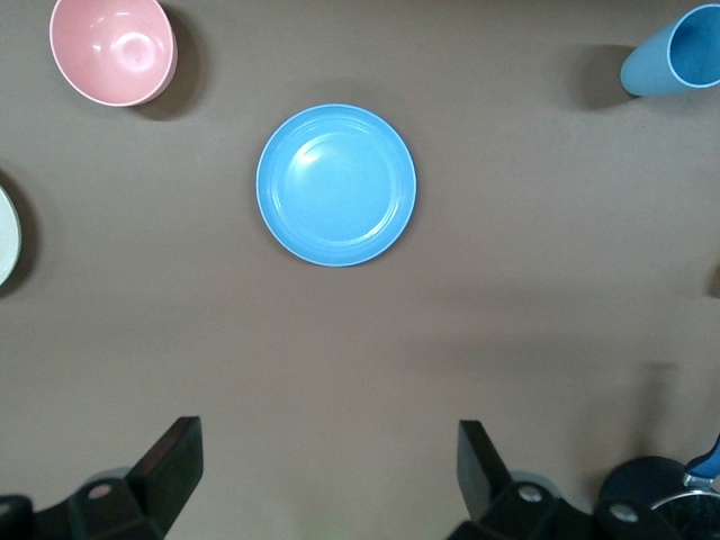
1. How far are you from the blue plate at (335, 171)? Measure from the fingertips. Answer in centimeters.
43.8 cm.
